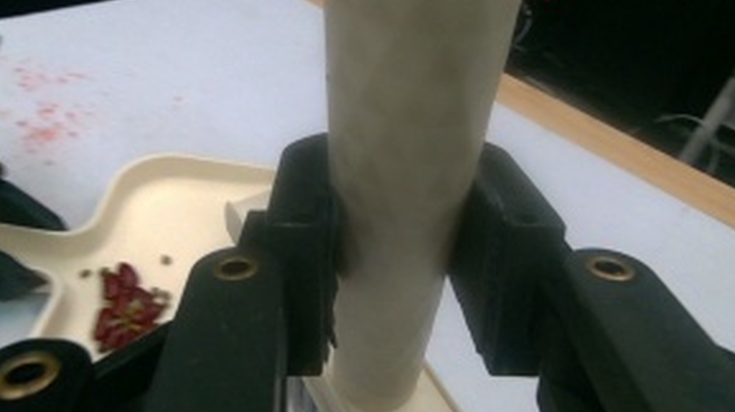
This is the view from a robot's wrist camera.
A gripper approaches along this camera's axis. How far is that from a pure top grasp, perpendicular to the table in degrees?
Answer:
49 degrees
